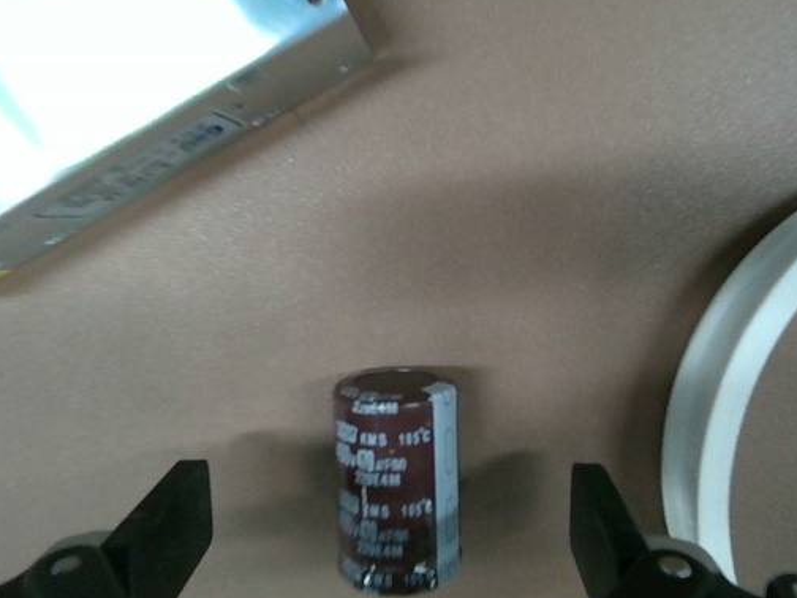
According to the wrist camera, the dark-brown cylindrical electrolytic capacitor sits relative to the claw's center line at 0.017 metres up.
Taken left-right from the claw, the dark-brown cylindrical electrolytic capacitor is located 0.003 metres to the right.
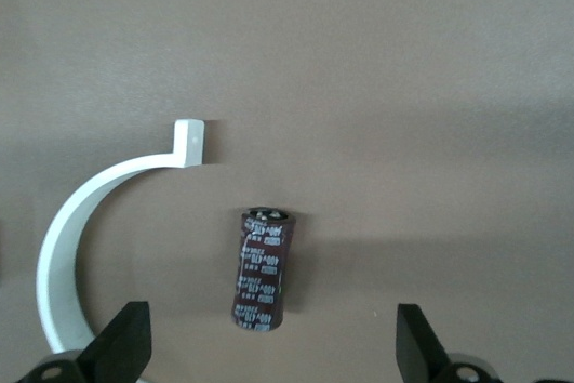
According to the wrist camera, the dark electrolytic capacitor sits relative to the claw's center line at 0.005 metres up.
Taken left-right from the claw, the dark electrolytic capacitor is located 0.008 metres to the left.
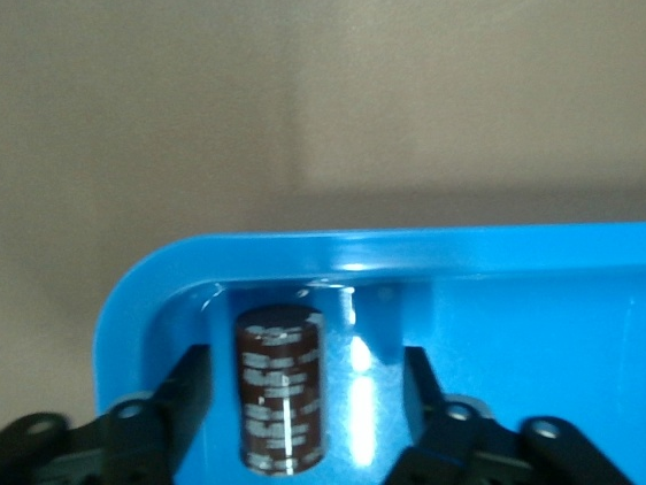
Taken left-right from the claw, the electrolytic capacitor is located 0.005 metres to the left.
